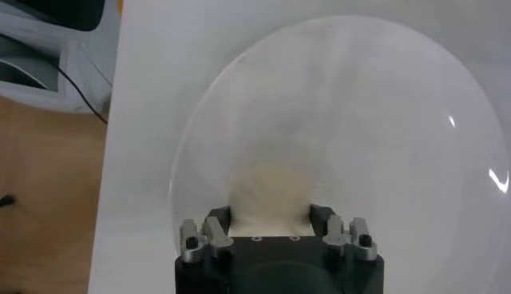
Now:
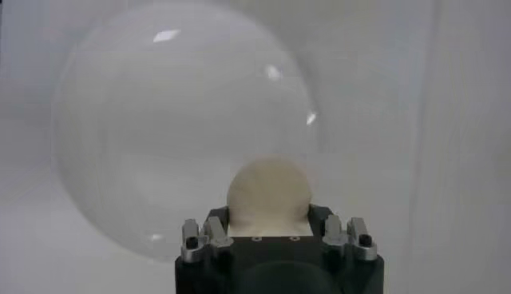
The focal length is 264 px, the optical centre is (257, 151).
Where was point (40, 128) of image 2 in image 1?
[152, 188]
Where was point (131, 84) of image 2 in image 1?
[263, 132]
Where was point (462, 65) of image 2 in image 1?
out of view
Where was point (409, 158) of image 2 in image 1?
out of view
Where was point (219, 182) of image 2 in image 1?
hidden
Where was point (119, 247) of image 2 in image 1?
out of view
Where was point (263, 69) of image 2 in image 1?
[434, 111]
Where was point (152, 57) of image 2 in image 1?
[292, 96]
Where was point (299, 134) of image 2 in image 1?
[474, 200]
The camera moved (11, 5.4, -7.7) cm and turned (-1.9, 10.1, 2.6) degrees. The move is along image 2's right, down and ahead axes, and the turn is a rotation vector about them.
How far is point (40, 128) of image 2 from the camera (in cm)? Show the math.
Same point in image 1: (152, 188)
Lens distortion: small
Without the rotation = (152, 188) rotated by (1.9, -10.1, -2.6) degrees = (96, 188)
Shift in y = 188 - 128 = 60 px
Pixels from centre = 188 - 151 = 37 px
Depth = (focal length × move down - pixels from centre × move ahead) / shift = (264 × 5.4 - 37 × (-7.7)) / 60 = (1425.6 - (-284.9)) / 60 = 1710.5 / 60 = 28.5 cm
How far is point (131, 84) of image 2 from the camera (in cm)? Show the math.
Same point in image 1: (263, 132)
Lens distortion: small
Without the rotation = (263, 132) rotated by (1.9, -10.1, -2.6) degrees = (215, 124)
Shift in x = 215 - 131 = 84 px
Pixels from centre = 215 - 257 = -42 px
Depth = (focal length × move right - pixels from centre × move ahead) / shift = (264 × 11 - (-42) × (-7.7)) / 84 = (2904 - 323.4) / 84 = 2580.6 / 84 = 30.7 cm
